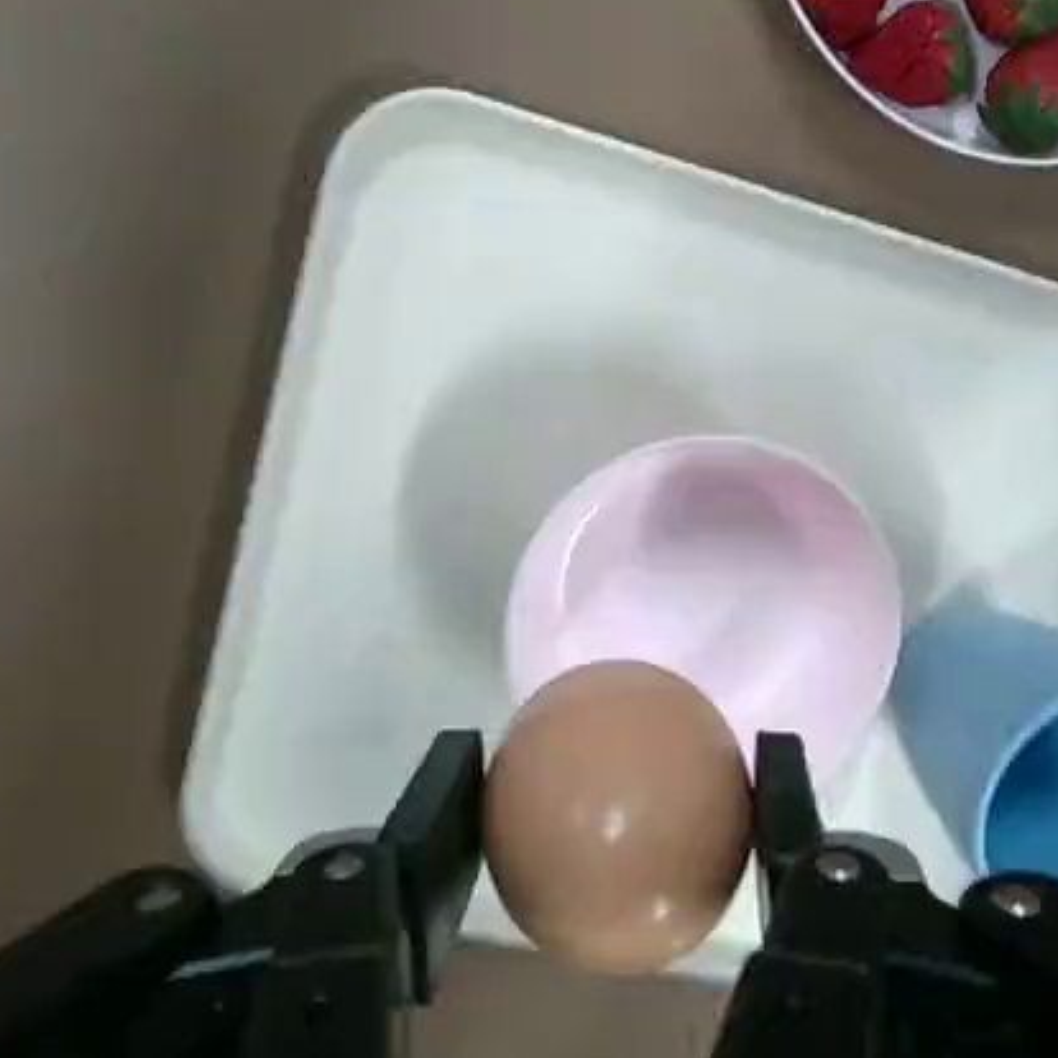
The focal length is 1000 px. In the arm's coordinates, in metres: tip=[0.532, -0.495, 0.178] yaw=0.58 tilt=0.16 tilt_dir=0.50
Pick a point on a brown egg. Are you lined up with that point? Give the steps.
Brown egg: pixel (617, 816)
Going straight down, the gripper lands at: (624, 795)
Gap right in the picture: about -0.003 m
Gap up in the picture: about 0.009 m, ignoring height (the point only appears below the landing spot because of the viewpoint)
Picture right, in the arm's axes = (cos(yaw), sin(yaw)) = (cos(0.58), sin(0.58)) = (0.836, 0.548)
Picture up, in the arm's axes = (-sin(yaw), cos(yaw)) = (-0.548, 0.836)
Move = gap right * picture right + gap up * picture up = -0.003 * (0.836, 0.548) + 0.009 * (-0.548, 0.836) = (-0.007, 0.006) m
Goal = tip + move = (0.532, -0.495) + (-0.007, 0.006) = (0.525, -0.489) m
Distance to move = sqrt((-0.007)^2 + 0.006^2) = 0.009 m
Lined up (within 0.02 m)? 0.009 < 0.02, so yes
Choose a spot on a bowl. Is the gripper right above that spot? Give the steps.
Bowl: pixel (709, 576)
Going straight down, the gripper lands at: (624, 795)
Gap right in the picture: about 0.042 m
Gap up in the picture: about -0.006 m, ignoring height (the point only appears above the landing spot because of the viewpoint)
Picture right, in the arm's axes = (cos(yaw), sin(yaw)) = (cos(0.58), sin(0.58)) = (0.836, 0.548)
Picture up, in the arm's axes = (-sin(yaw), cos(yaw)) = (-0.548, 0.836)
Move = gap right * picture right + gap up * picture up = 0.042 * (0.836, 0.548) + (-0.006) * (-0.548, 0.836) = (0.038, 0.018) m
Goal = tip + move = (0.532, -0.495) + (0.038, 0.018) = (0.570, -0.477) m
Distance to move = sqrt(0.038^2 + 0.018^2) = 0.042 m
Lined up (within 0.02 m)? 0.042 >= 0.02, so no
